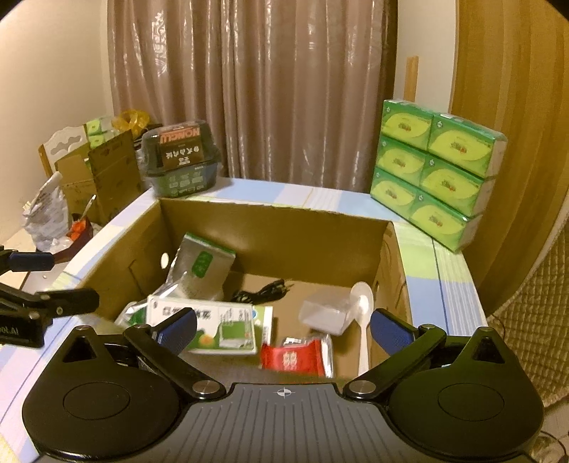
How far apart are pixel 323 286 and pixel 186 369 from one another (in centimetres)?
35.1

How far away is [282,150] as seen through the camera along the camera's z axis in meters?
1.434

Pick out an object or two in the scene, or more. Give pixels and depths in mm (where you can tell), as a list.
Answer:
- silver foil pouch (202, 270): 323 mm
- white spoon (362, 320): 342 mm
- open cardboard box (277, 234): 373 mm
- dark wrapped bowl pack (181, 160): 554 mm
- clear plastic tub (327, 313)
- red packet (294, 358): 250 mm

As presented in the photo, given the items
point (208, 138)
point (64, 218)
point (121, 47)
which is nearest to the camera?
point (208, 138)

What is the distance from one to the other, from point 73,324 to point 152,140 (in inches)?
16.29

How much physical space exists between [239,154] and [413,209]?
1158 mm

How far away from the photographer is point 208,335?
245mm

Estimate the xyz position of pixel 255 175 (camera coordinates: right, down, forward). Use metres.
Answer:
(-0.169, -0.422, 1.529)

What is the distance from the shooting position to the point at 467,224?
41.8 centimetres

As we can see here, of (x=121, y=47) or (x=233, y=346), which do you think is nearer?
(x=233, y=346)

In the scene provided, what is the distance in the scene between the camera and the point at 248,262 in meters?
0.409

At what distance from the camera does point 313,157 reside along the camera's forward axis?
141.6 centimetres

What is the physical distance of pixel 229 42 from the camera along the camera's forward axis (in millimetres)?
1051

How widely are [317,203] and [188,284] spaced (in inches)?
15.11

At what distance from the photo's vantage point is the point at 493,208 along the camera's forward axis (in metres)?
0.578

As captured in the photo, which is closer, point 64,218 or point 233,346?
point 233,346

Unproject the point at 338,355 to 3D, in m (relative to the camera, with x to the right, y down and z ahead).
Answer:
(0.067, 0.132, 0.305)

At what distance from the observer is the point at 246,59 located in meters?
1.122
